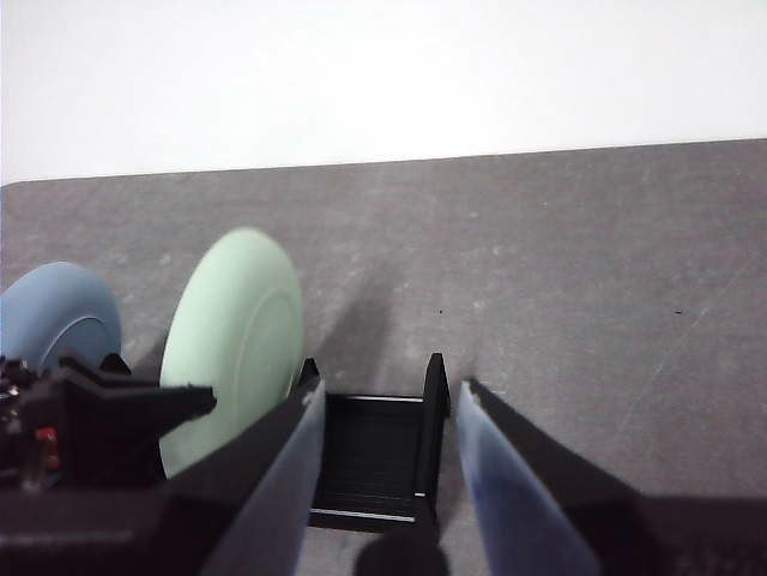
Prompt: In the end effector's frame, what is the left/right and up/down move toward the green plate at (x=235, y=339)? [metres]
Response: Go 0.098 metres to the left and 0.080 metres down.

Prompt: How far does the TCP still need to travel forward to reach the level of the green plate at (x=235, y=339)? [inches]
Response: About 7.4 inches along the axis.

